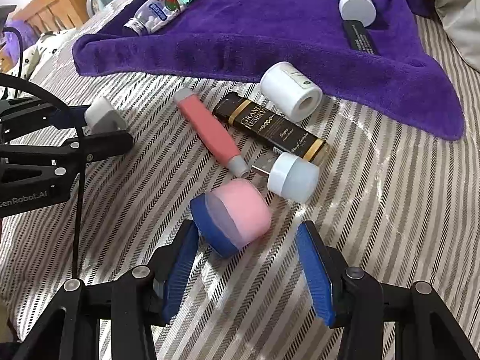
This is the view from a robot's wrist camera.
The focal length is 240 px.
If you subtract the horizontal image position of the white cylinder at (285, 85) from that of the pink tube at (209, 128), measured from the left edge, is the result positive? no
When swapping the white cylinder at (285, 85) and the pink tube, which object travels toward the right of the frame: the white cylinder at (285, 85) or the pink tube? the pink tube
